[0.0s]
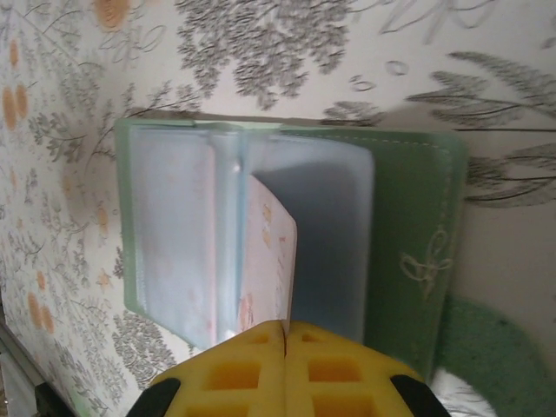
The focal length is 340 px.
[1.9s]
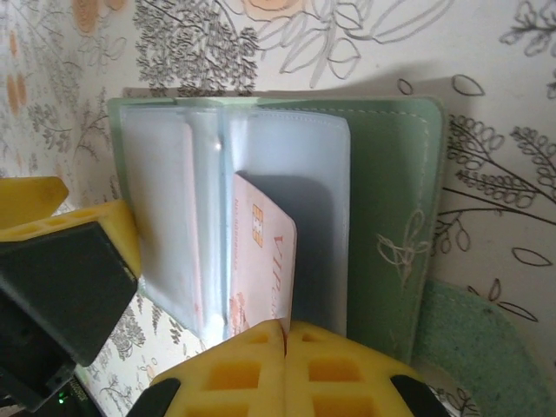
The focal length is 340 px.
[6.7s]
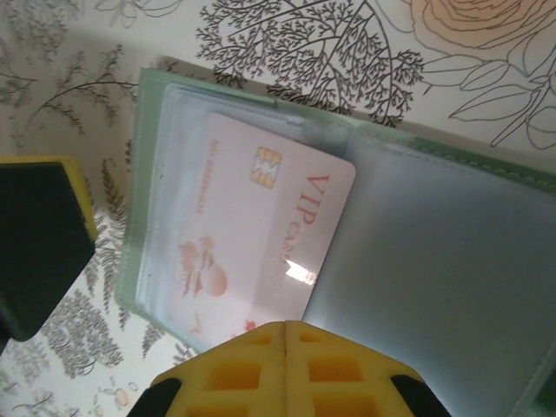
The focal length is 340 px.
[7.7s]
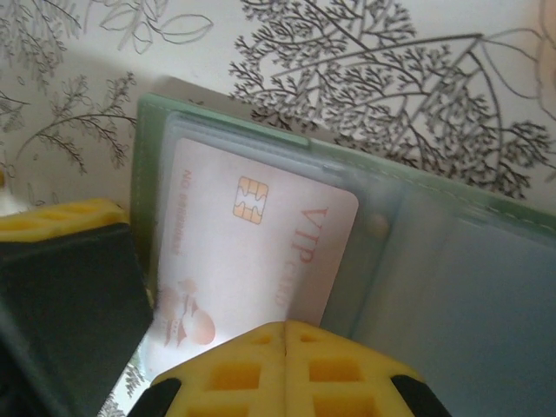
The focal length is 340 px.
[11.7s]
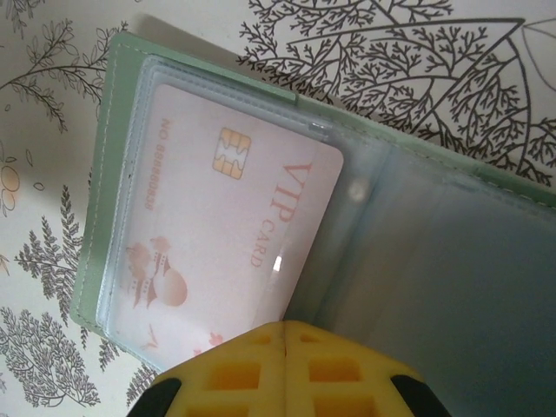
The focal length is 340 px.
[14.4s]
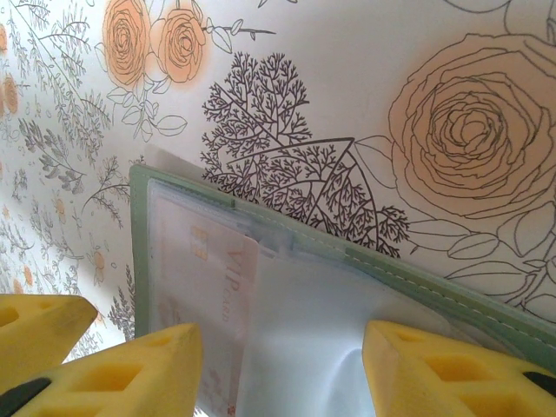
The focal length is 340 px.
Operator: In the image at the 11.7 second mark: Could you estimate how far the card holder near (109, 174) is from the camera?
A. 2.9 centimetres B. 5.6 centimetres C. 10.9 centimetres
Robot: C
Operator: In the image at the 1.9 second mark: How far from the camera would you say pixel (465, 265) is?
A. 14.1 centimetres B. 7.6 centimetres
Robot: B
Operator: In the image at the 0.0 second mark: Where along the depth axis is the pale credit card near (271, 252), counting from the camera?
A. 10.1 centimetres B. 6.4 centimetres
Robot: A
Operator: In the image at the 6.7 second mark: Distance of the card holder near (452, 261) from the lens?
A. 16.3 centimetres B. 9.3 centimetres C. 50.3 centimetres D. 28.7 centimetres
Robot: B
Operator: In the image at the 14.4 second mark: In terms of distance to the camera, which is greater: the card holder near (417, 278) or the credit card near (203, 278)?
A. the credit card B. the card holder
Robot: A
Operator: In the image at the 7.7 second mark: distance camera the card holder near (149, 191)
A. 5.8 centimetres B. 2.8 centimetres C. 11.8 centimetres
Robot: C
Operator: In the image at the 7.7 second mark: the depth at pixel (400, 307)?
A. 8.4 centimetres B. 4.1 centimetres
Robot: A
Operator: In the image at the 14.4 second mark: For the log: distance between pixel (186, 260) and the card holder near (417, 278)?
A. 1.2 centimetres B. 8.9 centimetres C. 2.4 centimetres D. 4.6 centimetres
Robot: B
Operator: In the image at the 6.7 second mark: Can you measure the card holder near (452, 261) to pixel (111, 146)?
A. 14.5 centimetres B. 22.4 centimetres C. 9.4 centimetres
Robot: A
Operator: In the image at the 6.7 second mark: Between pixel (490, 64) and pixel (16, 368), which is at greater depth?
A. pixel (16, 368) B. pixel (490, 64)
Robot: A
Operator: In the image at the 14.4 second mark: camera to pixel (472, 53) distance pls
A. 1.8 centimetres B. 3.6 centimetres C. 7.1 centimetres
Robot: C
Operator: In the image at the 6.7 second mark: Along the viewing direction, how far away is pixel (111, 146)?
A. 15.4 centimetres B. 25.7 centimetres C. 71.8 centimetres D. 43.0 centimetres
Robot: A
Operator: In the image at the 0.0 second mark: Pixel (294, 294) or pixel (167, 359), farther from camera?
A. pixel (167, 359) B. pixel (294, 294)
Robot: A
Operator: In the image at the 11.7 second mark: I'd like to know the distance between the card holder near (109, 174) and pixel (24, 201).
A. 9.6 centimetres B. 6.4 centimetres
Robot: B
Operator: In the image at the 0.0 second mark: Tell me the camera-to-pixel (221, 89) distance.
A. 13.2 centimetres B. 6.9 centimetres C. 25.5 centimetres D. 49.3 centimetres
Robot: A
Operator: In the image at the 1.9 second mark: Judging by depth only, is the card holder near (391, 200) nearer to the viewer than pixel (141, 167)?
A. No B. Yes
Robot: B
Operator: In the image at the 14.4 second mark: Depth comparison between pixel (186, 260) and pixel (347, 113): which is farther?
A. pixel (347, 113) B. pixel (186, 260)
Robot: B
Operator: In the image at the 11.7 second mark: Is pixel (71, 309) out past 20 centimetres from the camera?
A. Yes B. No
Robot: B
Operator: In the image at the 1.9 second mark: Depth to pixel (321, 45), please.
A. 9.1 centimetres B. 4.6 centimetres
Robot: A
